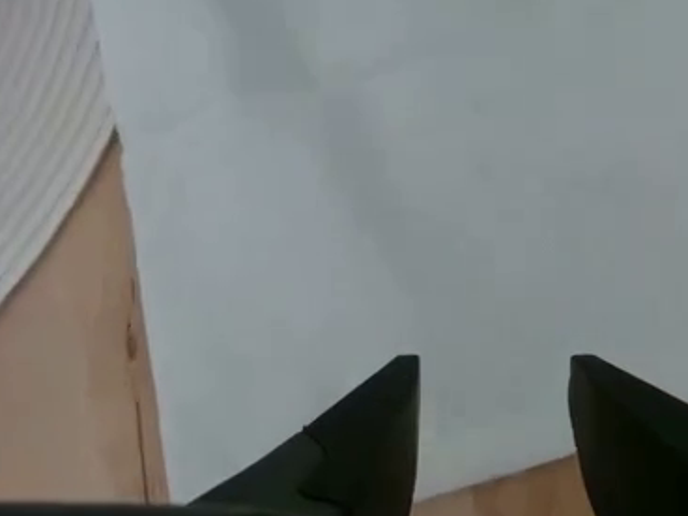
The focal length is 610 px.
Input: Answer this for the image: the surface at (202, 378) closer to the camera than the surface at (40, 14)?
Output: yes
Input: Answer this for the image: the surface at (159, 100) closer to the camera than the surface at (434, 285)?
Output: no
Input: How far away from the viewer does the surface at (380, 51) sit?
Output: 18.5 cm
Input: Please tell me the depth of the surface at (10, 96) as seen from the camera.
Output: 20.7 cm
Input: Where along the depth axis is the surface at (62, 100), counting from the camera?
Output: 20.3 cm
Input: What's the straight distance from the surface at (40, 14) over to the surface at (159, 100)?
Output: 5.6 cm
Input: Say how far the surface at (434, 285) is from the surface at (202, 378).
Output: 6.5 cm
